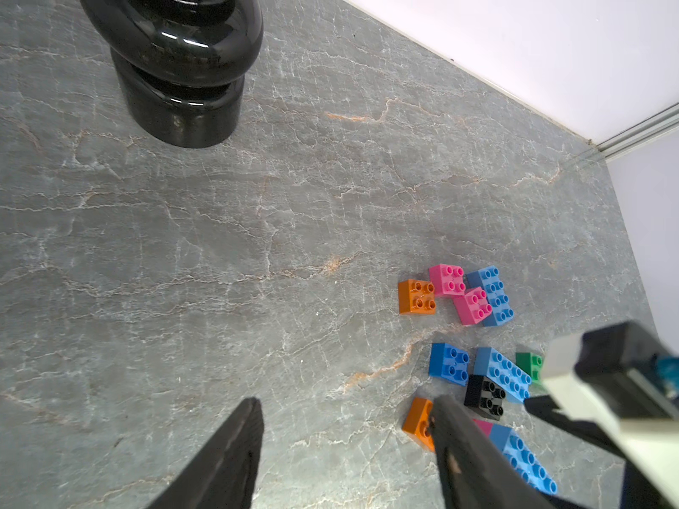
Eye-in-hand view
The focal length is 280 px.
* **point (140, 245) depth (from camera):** 21.8 centimetres
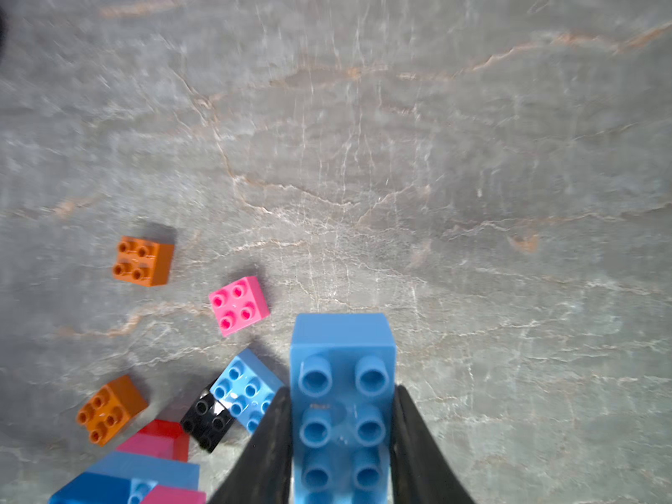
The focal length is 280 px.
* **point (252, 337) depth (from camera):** 22.6 centimetres
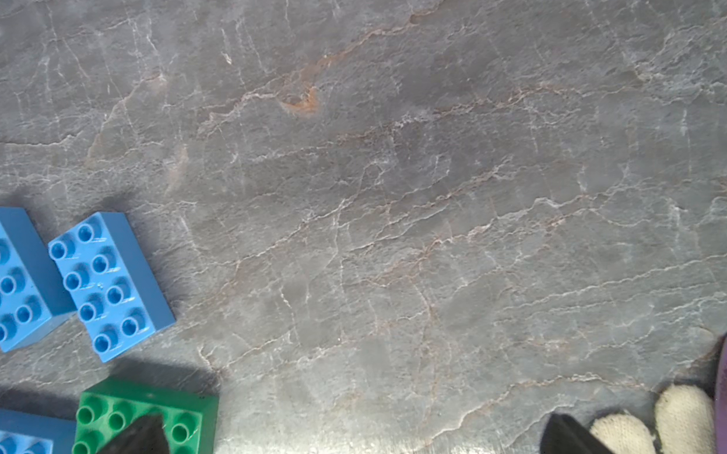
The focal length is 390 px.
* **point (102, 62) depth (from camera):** 21.0 centimetres
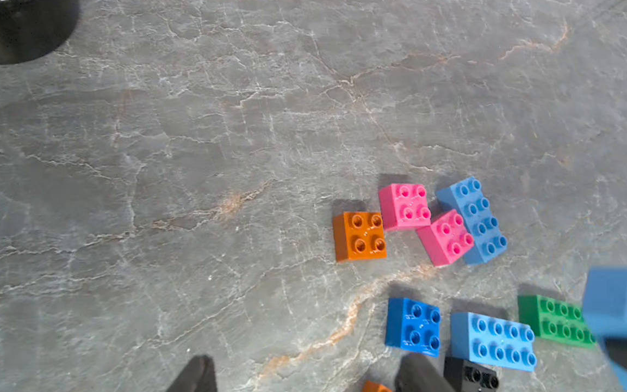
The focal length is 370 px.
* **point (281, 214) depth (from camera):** 26.7 centimetres
